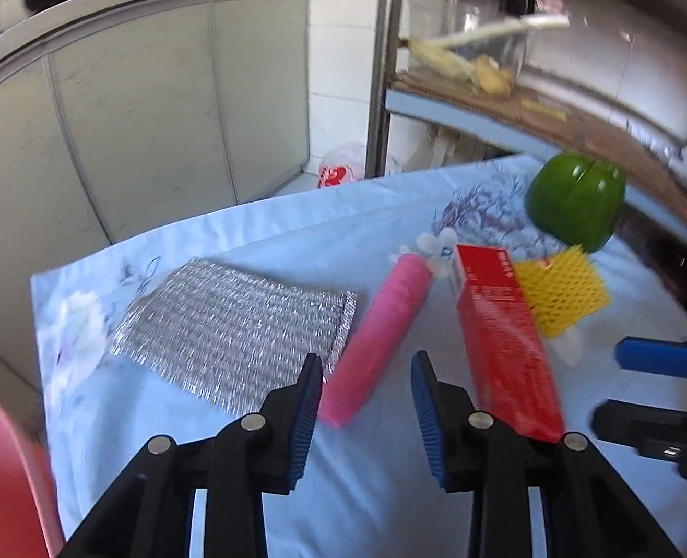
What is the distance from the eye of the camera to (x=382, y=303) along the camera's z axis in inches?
6.79

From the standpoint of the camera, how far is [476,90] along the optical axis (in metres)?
0.435

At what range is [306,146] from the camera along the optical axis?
1125 millimetres

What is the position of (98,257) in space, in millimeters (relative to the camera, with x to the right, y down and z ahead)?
(-190, -17, 195)

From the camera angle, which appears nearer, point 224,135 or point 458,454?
point 458,454

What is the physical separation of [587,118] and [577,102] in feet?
0.508

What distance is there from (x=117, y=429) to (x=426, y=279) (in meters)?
0.199

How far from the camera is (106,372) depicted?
146 mm

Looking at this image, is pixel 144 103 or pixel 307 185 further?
pixel 307 185

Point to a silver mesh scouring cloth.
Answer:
(235,328)

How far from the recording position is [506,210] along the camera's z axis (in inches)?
10.25

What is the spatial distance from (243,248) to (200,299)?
0.051 m

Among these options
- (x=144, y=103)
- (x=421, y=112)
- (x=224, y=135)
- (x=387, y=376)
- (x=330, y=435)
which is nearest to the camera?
(x=330, y=435)

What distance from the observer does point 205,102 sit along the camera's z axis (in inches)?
25.93

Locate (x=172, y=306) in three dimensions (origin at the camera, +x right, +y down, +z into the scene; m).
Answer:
(-0.103, 0.016, 0.173)

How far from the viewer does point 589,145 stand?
13.14 inches

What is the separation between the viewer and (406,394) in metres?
0.157
